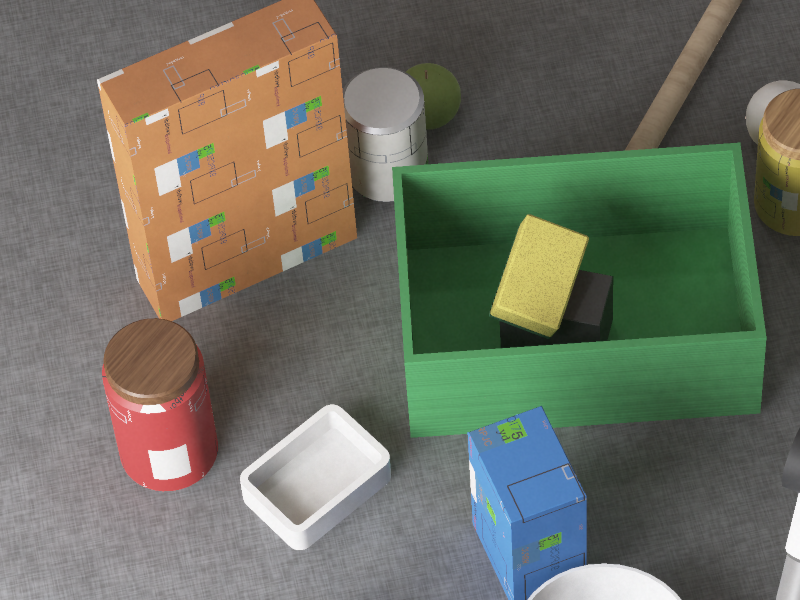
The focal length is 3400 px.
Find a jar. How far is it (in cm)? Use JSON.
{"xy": [160, 404], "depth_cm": 277.8}
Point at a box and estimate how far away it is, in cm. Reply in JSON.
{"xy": [526, 502], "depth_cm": 269.6}
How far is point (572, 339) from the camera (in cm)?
290.6
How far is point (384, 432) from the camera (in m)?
2.914
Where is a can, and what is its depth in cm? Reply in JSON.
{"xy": [383, 128], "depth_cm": 295.6}
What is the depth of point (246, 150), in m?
2.844
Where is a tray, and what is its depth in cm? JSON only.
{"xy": [315, 477], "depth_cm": 288.9}
